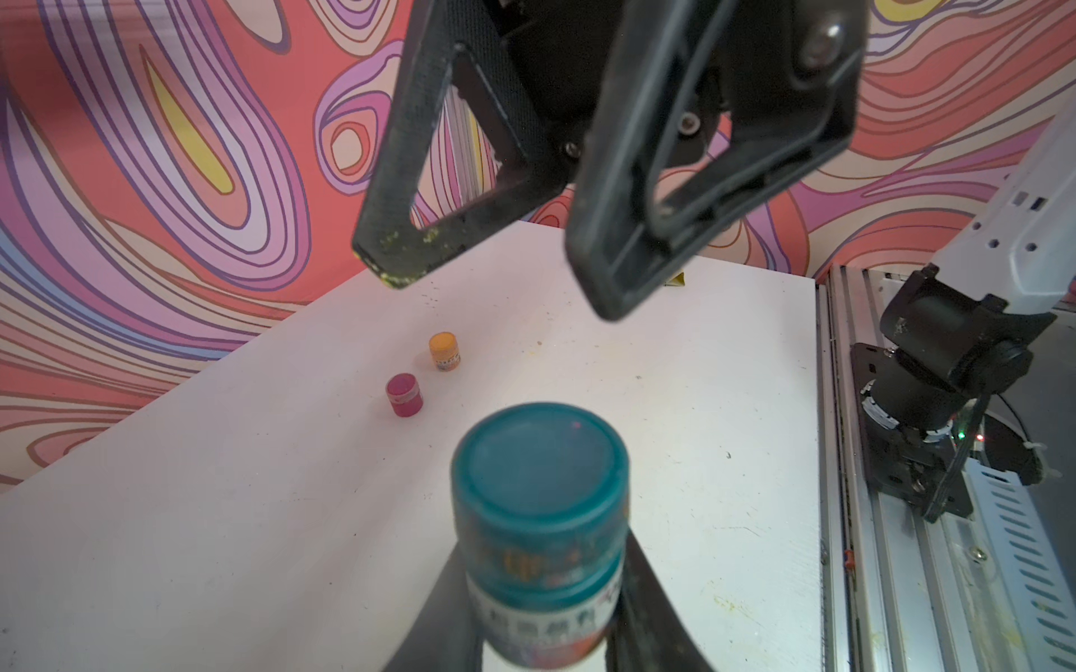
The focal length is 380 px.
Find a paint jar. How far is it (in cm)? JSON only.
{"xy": [539, 463], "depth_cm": 7.0}
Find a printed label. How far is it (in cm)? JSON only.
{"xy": [524, 628], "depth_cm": 6.5}
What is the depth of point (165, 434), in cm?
41.8
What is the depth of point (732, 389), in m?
0.431
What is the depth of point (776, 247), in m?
0.647
